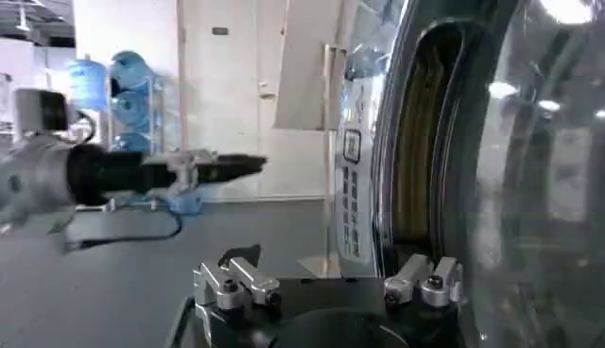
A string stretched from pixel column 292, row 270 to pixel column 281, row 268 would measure 0.07 m.
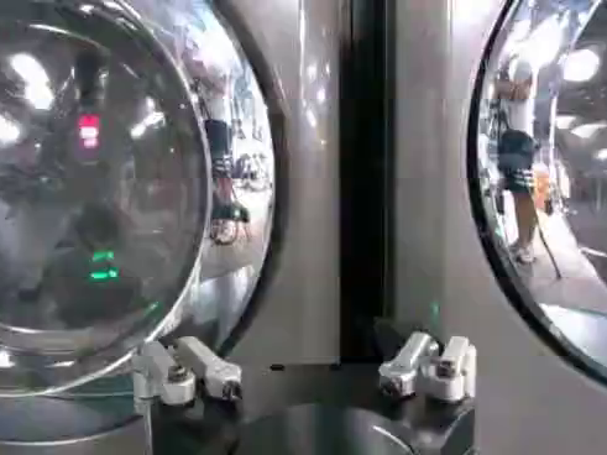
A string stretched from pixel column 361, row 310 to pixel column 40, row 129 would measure 0.41 m.
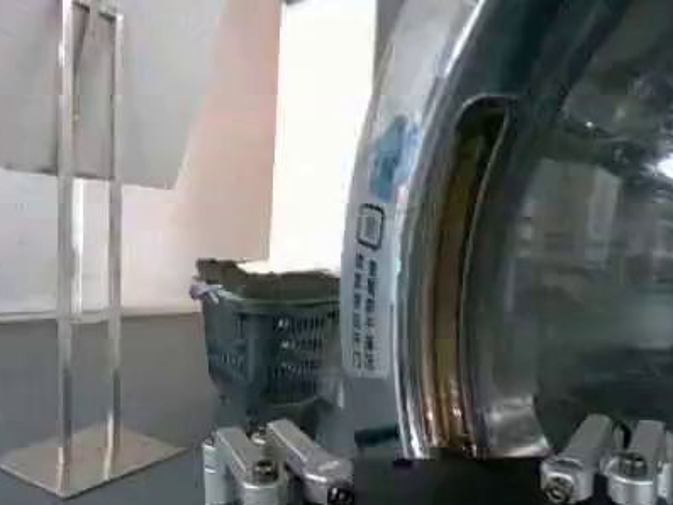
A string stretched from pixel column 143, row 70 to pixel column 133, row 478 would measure 0.94 m.
